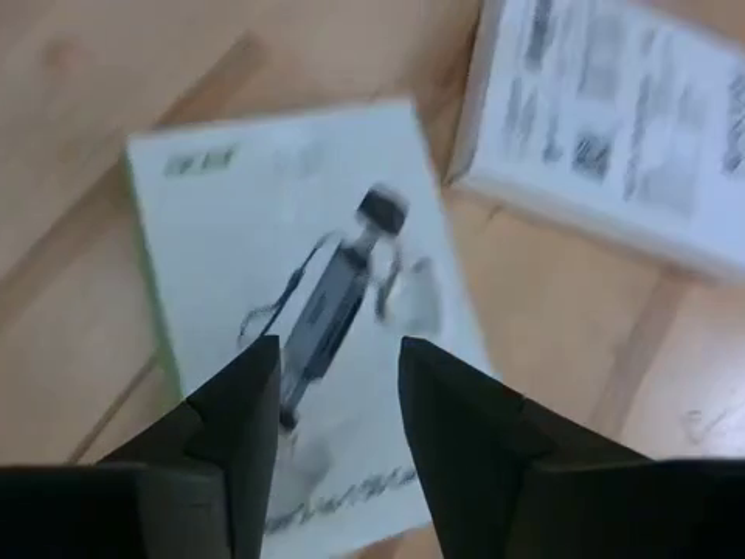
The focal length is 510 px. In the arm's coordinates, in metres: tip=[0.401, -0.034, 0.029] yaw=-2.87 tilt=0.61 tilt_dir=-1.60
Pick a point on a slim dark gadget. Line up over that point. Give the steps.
Slim dark gadget: at (304, 311)
Going straight down, the gripper lands at: (325, 366)
Offset right in the image: about -0.006 m
Offset up in the image: about 0.014 m
Image right, in the arm's axes = (cos(yaw), sin(yaw)) = (cos(-2.87), sin(-2.87)) = (-0.963, -0.268)
Image up, in the arm's axes = (-sin(yaw), cos(yaw)) = (0.268, -0.963)
Move = offset right * image right + offset up * image up = -0.006 * (-0.963, -0.268) + 0.014 * (0.268, -0.963) = (0.010, -0.012) m
Target = tip + move = (0.401, -0.034) + (0.010, -0.012) = (0.411, -0.046) m
Distance to move = sqrt(0.010^2 + (-0.012)^2) = 0.016 m
Lined up already (within 0.02 m)? 0.016 < 0.02, so yes
